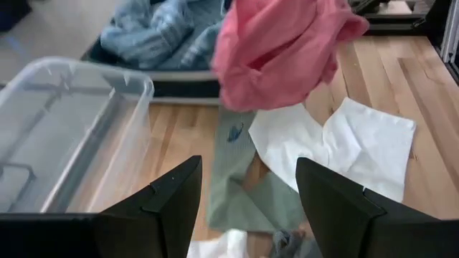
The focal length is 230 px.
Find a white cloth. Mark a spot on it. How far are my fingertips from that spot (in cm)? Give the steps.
Where the fingertips would meet: at (252, 171), depth: about 11.0 cm
White cloth: at (359, 146), depth: about 41.5 cm
Ahead = object depth - fingertip depth = 41.5 - 11.0 = 30.5 cm
Right of the fingertips: about 22.1 cm
Down from the fingertips: about 1.0 cm
Straight-line distance = sqrt(ahead^2 + right^2 + down^2) = sqrt(30.5^2 + 22.1^2 + 1.0^2) = 37.7 cm
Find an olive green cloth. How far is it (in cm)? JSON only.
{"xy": [262, 210], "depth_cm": 36.9}
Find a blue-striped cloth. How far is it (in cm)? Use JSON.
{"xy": [160, 34], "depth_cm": 42.3}
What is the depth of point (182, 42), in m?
0.454
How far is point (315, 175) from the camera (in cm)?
8.6
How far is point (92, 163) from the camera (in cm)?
44.0
